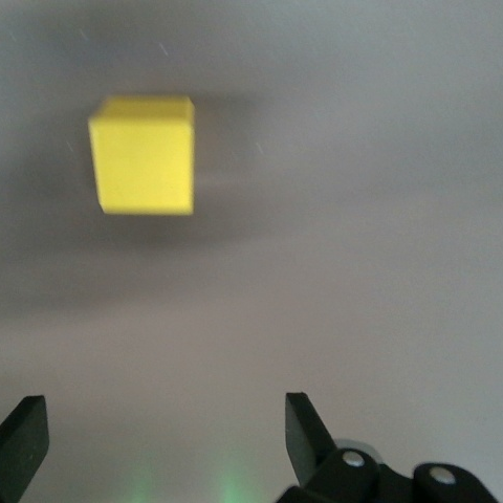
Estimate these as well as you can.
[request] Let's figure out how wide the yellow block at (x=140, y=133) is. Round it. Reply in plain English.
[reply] The width of the yellow block at (x=140, y=133) is 5cm.
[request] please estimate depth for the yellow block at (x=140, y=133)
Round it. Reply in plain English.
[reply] The yellow block at (x=140, y=133) sits 21cm from the camera.
